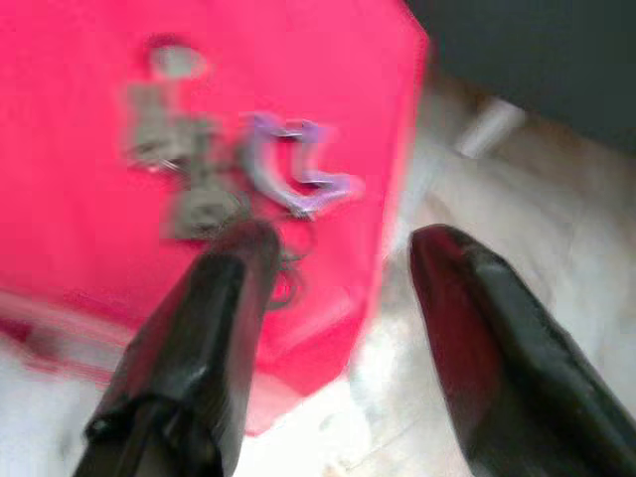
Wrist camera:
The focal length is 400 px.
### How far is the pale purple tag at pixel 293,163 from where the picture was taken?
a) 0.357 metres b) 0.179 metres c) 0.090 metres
b

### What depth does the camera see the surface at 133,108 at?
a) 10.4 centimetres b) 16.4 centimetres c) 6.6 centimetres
b

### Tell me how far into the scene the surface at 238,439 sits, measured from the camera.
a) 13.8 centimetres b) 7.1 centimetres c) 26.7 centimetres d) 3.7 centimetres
b

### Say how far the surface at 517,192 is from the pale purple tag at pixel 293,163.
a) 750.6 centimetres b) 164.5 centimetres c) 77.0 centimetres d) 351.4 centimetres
c

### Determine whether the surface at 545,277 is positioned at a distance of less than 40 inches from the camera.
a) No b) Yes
b

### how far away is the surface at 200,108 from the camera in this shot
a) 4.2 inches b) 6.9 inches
b

